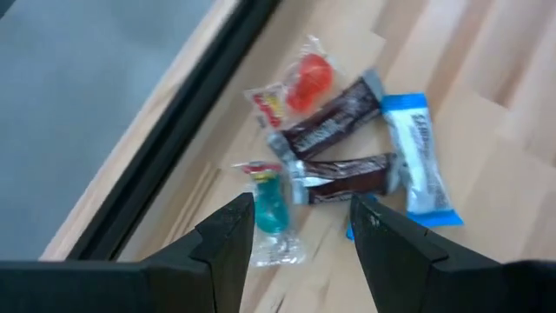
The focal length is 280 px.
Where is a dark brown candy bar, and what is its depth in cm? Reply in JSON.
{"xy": [298, 143], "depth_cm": 18.4}
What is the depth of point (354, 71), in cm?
20.6
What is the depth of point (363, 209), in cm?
9.1
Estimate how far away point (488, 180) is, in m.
0.19
